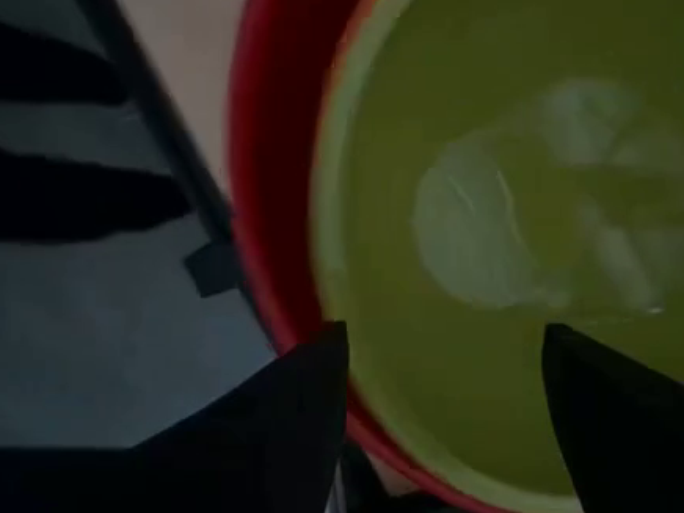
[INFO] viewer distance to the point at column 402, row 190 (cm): 17.6
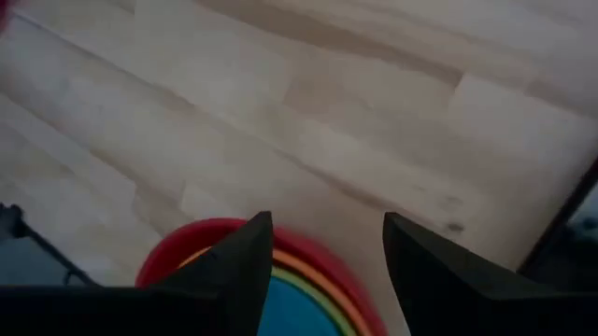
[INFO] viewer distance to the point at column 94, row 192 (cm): 45.7
